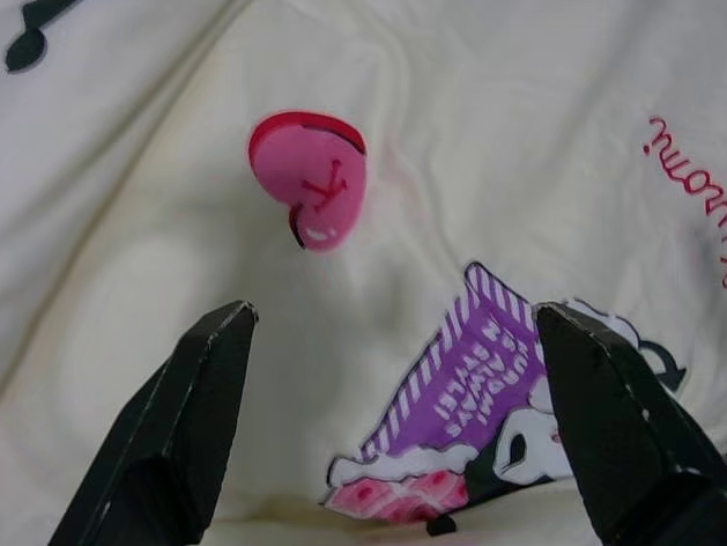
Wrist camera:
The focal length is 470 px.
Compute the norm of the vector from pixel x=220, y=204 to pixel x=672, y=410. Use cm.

20.6 centimetres.

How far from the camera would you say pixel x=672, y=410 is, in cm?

7.2 centimetres.

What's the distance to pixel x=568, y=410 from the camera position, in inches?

3.7 inches.

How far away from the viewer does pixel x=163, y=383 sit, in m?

0.077 metres.

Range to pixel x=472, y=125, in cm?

28.6 centimetres.

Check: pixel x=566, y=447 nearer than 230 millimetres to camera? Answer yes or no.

Yes.

